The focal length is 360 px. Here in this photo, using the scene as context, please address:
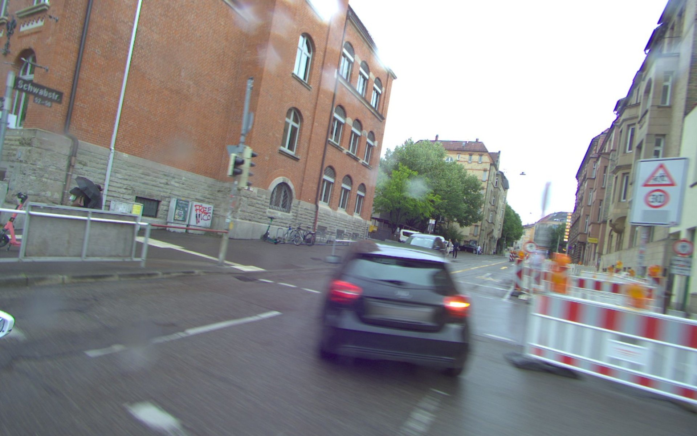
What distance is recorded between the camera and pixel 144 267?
307 inches

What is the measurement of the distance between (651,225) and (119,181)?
61.1 ft

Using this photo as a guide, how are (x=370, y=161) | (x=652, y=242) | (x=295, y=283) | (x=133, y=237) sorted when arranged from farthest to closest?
1. (x=370, y=161)
2. (x=652, y=242)
3. (x=295, y=283)
4. (x=133, y=237)

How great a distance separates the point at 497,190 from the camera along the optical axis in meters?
68.2

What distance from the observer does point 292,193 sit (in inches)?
841

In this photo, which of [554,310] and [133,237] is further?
[133,237]

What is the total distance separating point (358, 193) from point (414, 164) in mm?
22409

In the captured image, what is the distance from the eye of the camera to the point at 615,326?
447 cm

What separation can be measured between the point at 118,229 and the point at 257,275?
3543mm

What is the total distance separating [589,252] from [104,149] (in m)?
48.4

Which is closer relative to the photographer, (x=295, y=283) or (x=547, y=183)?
(x=547, y=183)

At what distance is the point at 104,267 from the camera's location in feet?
23.7

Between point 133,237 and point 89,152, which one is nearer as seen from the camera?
point 133,237

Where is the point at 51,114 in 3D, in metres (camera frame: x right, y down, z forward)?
(-9.88, -3.59, 11.83)

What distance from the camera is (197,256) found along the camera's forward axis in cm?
1100

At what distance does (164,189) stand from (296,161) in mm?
7701

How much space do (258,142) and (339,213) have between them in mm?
9420

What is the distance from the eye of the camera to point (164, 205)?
52.5 ft

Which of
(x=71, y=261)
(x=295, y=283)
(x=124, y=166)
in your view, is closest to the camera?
(x=71, y=261)

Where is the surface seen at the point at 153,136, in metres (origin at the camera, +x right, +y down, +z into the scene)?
(-8.37, -3.74, 15.23)

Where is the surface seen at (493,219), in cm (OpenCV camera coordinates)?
(2765, -149, 6884)

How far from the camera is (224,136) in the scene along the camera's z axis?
729 inches

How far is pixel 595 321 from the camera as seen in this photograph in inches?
181
